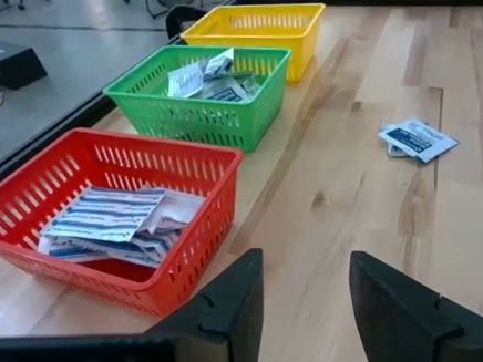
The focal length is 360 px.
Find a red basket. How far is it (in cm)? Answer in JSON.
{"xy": [108, 159], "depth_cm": 28.4}
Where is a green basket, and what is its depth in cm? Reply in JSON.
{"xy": [225, 123], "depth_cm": 30.8}
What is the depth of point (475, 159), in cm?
29.3
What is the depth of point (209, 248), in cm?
23.5
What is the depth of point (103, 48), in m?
3.09
